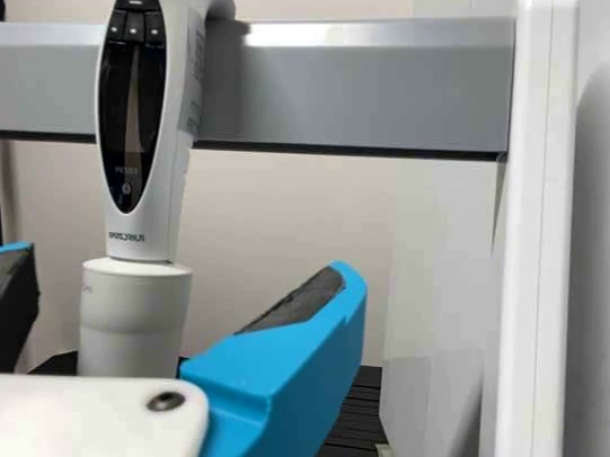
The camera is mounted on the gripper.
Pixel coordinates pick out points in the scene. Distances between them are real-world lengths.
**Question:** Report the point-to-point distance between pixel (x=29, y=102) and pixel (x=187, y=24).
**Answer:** 9.0 centimeters

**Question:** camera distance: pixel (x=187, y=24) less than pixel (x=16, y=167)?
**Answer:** yes

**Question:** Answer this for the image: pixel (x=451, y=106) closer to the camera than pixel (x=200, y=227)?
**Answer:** yes

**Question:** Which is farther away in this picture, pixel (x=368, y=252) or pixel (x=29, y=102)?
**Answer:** pixel (x=368, y=252)

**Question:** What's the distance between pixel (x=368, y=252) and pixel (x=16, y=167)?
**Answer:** 71.5 centimeters

